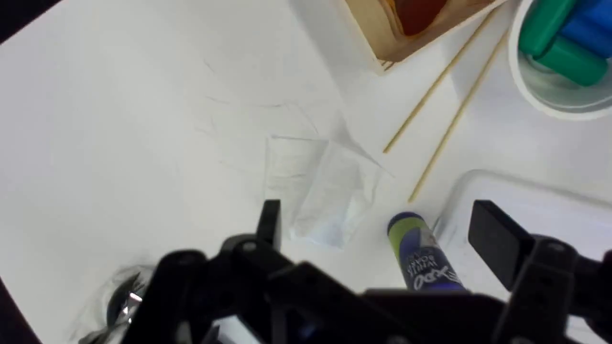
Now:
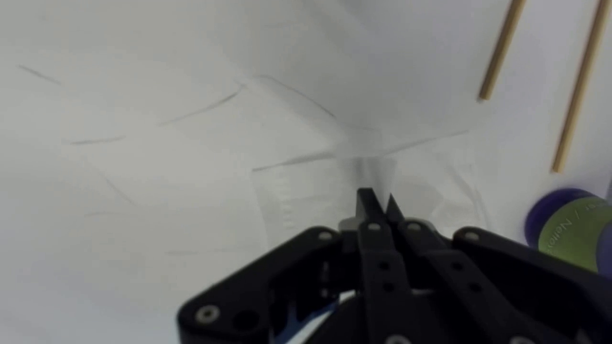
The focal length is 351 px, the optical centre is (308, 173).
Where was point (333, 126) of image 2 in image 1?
[315, 134]
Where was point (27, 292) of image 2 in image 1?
[144, 148]
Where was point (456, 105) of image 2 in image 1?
[372, 149]
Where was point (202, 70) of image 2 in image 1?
[271, 88]
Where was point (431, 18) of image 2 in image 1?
[373, 107]
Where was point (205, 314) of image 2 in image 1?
on the gripper
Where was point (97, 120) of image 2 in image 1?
[219, 89]
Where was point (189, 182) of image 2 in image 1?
[242, 131]
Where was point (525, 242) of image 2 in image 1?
[385, 233]
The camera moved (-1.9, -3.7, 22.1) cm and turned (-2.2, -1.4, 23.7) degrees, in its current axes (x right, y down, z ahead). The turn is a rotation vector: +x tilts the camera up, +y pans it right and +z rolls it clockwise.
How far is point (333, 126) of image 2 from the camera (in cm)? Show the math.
In image 1: (315, 134)
Lens distortion: small
Without the rotation = (315, 134) rotated by (2.2, 1.4, -23.7) degrees = (304, 119)
Disparity in x = 304 - 333 = -29 px
Pixels from centre = 304 - 308 = -4 px
Depth = (focal length * move right - pixels from centre * move ahead) / disparity = (351 * (-1.9) - (-4) * 22.1) / (-29) = (-666.9 - (-88.4)) / (-29) = -578.5 / (-29) = 19.9 cm
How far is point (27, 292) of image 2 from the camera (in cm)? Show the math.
In image 1: (144, 148)
Lens distortion: small
Without the rotation = (144, 148) rotated by (2.2, 1.4, -23.7) degrees = (155, 201)
Disparity in x = 155 - 27 = 128 px
Pixels from centre = 155 - 308 = -153 px
Depth = (focal length * move right - pixels from centre * move ahead) / disparity = (351 * (-1.9) - (-153) * 22.1) / 128 = (-666.9 - (-3381.3)) / 128 = 2714.4 / 128 = 21.2 cm
